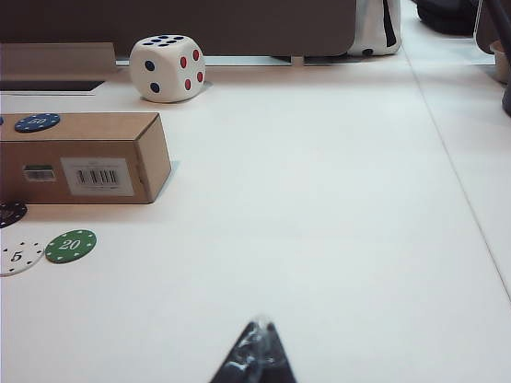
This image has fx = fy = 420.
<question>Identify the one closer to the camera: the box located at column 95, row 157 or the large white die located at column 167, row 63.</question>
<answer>The box.</answer>
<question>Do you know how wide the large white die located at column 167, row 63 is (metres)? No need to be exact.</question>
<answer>0.11 m.</answer>
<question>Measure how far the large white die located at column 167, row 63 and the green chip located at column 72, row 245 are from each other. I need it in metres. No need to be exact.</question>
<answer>0.31 m.</answer>
